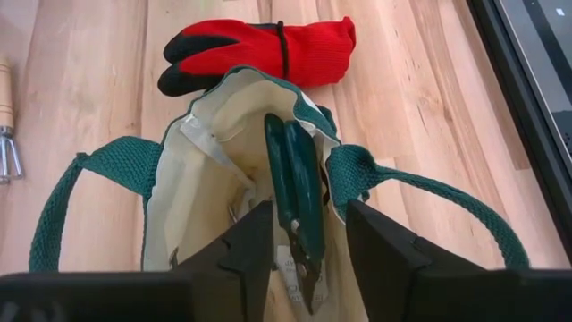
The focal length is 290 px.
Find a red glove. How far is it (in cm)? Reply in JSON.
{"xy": [300, 54], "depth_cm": 27.1}
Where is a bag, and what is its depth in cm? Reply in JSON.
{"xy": [197, 173], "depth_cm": 16.4}
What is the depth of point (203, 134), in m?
0.157
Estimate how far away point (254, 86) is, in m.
0.161
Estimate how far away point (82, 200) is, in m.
0.278
